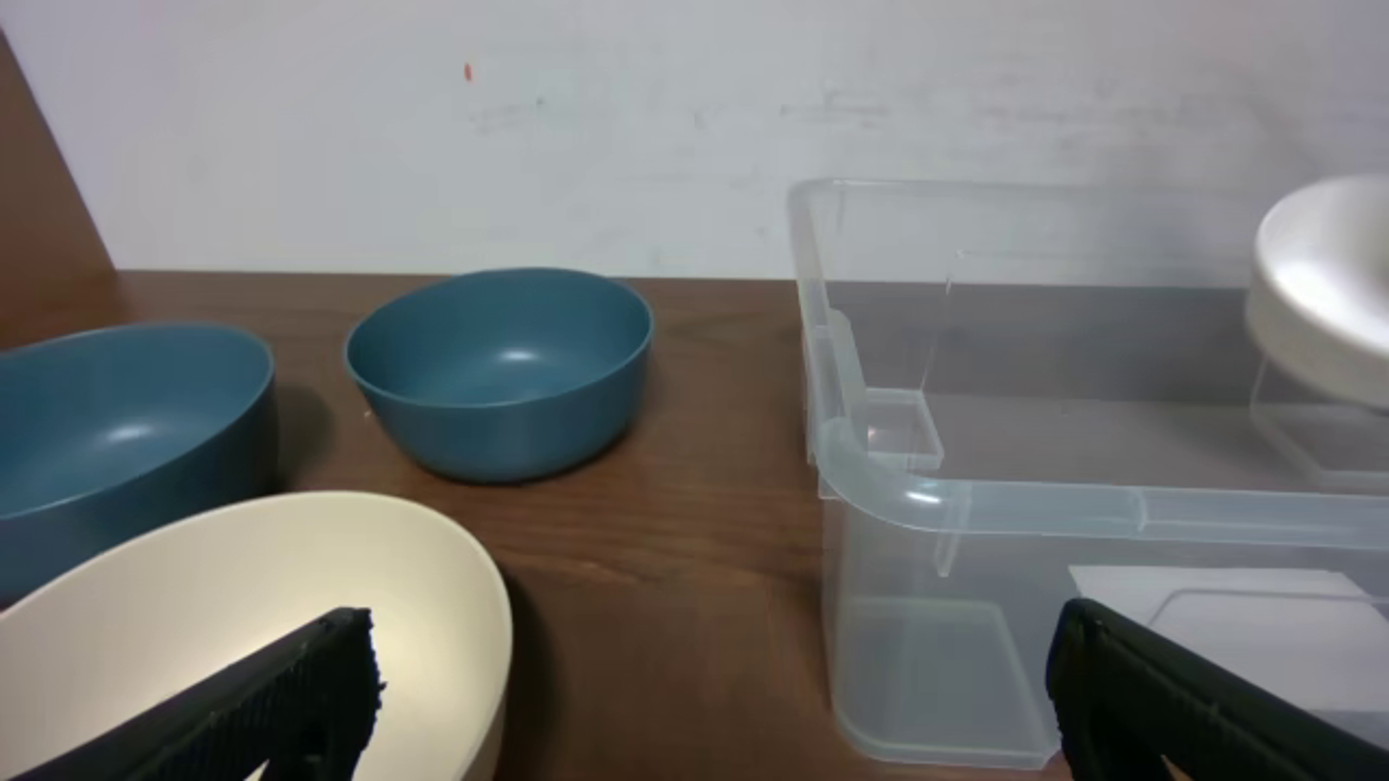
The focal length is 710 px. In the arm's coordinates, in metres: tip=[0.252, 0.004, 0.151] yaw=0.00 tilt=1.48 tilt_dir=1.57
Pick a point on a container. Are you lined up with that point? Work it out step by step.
Container: at (1068, 445)
Spot straight below the gripper: below the image
Gap right in the image ≈ 0.212 m
Gap up in the image ≈ 0.261 m
Image right, in the arm's axes = (cos(yaw), sin(yaw)) = (cos(0.00), sin(0.00)) = (1.000, 0.000)
Image up, in the arm's axes = (-sin(yaw), cos(yaw)) = (0.000, 1.000)
Move = gap right × image right + gap up × image up = 0.212 × (1.000, 0.000) + 0.261 × (0.000, 1.000) = (0.212, 0.261) m
Target = tip + move = (0.252, 0.004) + (0.212, 0.261) = (0.464, 0.265) m
Length of the move = √(0.212² + 0.261²) = 0.336 m
Lined up (within 0.02 m)? 0.336 ≥ 0.02, so no
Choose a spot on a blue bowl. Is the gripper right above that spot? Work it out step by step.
Blue bowl: at (500, 356)
Spot straight below the gripper: below the image
Gap right in the image ≈ -0.130 m
Gap up in the image ≈ 0.348 m
Image right, in the arm's axes = (cos(yaw), sin(yaw)) = (cos(0.00), sin(0.00)) = (1.000, 0.000)
Image up, in the arm's axes = (-sin(yaw), cos(yaw)) = (0.000, 1.000)
Move = gap right × image right + gap up × image up = -0.130 × (1.000, 0.000) + 0.348 × (0.000, 1.000) = (-0.130, 0.348) m
Target = tip + move = (0.252, 0.004) + (-0.130, 0.348) = (0.122, 0.352) m
Length of the move = √((-0.130)² + 0.348²) = 0.371 m
Lined up (within 0.02 m)? 0.371 ≥ 0.02, so no
